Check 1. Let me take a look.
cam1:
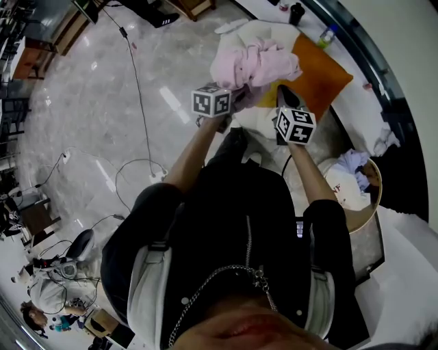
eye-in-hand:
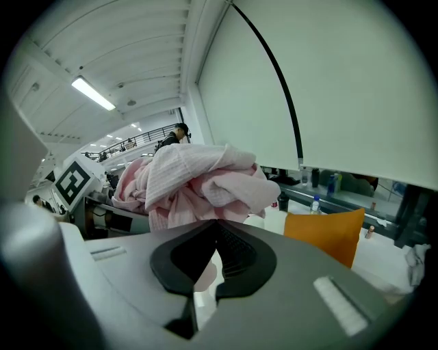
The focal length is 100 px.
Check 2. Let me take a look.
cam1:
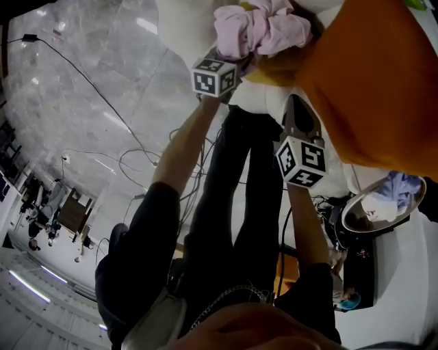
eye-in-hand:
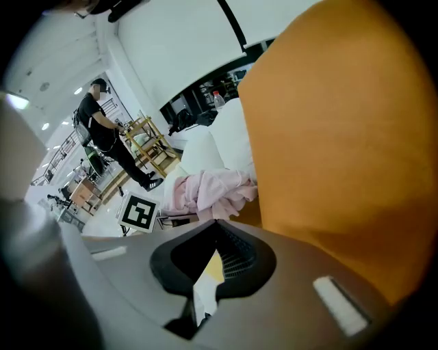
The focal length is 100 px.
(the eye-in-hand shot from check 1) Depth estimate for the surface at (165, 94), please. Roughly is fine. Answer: That's 90 inches.
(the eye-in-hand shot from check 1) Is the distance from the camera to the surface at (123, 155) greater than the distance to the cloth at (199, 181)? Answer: Yes.
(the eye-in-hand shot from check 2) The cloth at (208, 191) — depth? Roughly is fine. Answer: Close to 9 inches.
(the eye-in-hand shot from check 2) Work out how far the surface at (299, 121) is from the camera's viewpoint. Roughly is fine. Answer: It's 4 inches away.
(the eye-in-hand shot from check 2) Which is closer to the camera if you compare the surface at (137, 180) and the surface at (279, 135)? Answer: That would be the surface at (279, 135).
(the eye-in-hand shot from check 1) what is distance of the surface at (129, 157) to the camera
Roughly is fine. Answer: Maybe 260 inches.
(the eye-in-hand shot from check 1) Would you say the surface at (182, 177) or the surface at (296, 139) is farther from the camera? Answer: The surface at (296, 139) is more distant.
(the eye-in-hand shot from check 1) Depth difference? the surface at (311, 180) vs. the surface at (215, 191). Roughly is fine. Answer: Around 34 inches, I think.
